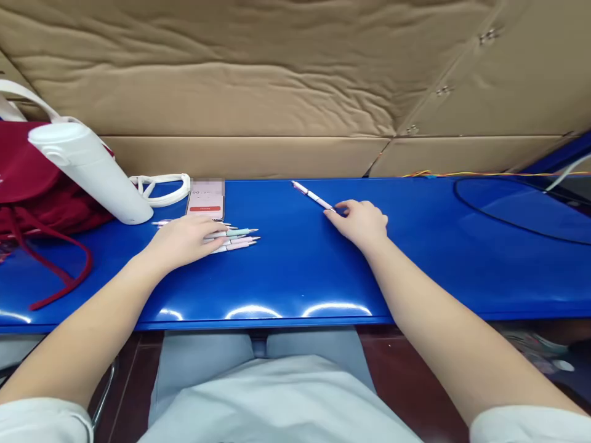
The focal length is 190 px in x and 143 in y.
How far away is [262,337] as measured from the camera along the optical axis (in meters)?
0.495

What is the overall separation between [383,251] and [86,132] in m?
0.452

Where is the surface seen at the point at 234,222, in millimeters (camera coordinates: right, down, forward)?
(-119, 2, 365)

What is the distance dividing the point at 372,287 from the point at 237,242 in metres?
0.225

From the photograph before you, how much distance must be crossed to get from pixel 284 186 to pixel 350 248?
0.752 ft

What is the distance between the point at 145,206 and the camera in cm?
31.8

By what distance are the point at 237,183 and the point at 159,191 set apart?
19.7 centimetres

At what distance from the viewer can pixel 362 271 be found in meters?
0.351

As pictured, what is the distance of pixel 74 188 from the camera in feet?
0.735

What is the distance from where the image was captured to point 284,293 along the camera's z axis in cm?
28.6

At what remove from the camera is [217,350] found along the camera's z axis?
1.206 feet

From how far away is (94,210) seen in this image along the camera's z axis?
260 mm

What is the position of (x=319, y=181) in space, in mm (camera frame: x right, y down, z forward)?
(55, -136, 534)

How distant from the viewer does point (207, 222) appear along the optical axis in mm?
272

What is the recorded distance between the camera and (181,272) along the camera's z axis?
264mm

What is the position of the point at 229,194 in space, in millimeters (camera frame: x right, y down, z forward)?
(-152, -84, 425)

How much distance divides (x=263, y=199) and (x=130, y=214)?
0.872 ft

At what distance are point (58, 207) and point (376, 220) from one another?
0.511 metres
